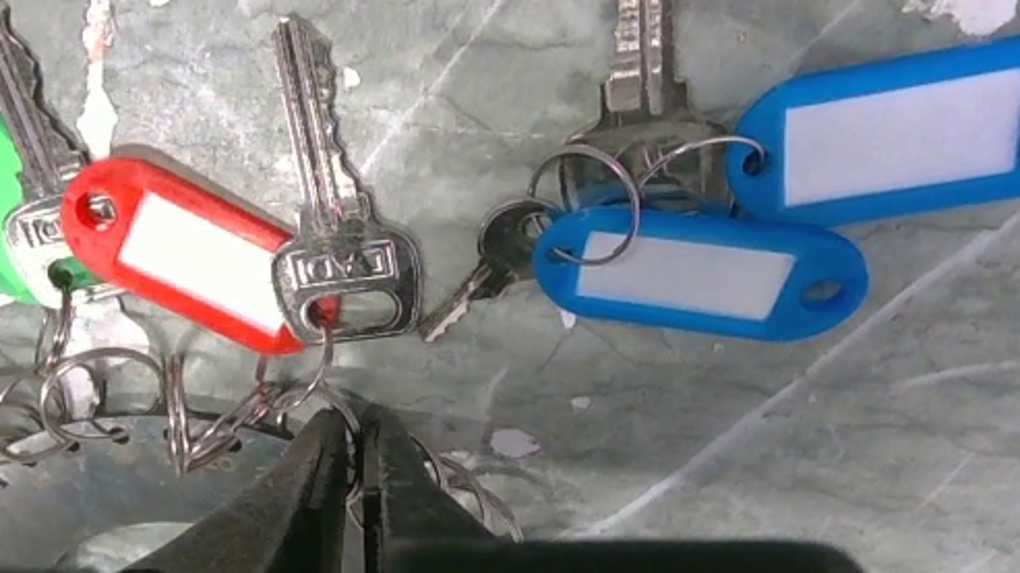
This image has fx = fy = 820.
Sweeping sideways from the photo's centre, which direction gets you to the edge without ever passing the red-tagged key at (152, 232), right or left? right
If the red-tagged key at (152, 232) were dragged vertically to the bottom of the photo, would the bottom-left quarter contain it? yes
